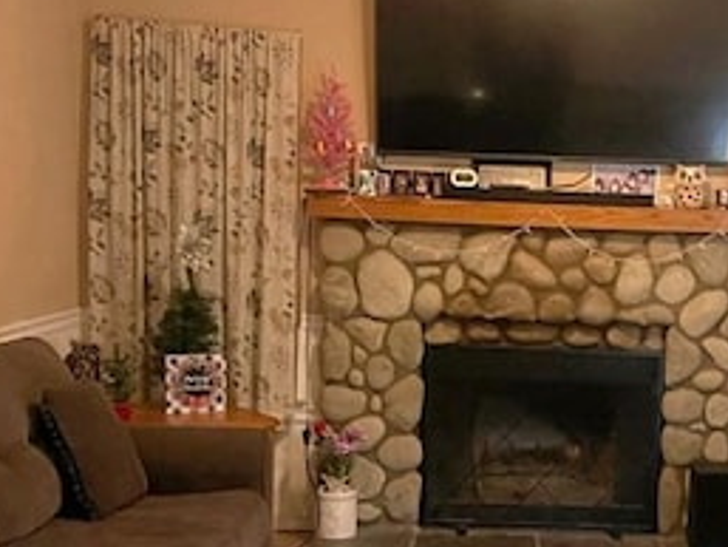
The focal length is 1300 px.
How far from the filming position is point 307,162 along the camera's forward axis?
18.7 feet

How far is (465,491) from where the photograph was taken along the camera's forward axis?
5.68 metres

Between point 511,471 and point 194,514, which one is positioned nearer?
point 194,514

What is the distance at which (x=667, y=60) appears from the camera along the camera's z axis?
538 cm

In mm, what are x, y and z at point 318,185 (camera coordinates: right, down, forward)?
(-179, -361, 5580)

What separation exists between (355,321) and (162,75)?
1.28 meters

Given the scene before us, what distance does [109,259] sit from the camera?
225 inches

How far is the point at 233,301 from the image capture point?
18.6 ft

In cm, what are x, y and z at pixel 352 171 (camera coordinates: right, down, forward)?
(-4, -42, 558)

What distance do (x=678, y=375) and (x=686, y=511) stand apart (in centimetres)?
59

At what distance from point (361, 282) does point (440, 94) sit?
2.80 ft

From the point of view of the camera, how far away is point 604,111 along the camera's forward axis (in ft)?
17.8

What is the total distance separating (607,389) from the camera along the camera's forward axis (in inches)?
220

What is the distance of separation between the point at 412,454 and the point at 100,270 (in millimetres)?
1518

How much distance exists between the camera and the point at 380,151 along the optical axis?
5.60 meters

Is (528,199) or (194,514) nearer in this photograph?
(194,514)

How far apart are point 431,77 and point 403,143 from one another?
0.29 metres

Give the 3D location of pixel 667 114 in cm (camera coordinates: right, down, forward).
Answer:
(126, -67, 539)

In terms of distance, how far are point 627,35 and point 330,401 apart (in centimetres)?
199

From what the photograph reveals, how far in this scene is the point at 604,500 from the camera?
5.62m
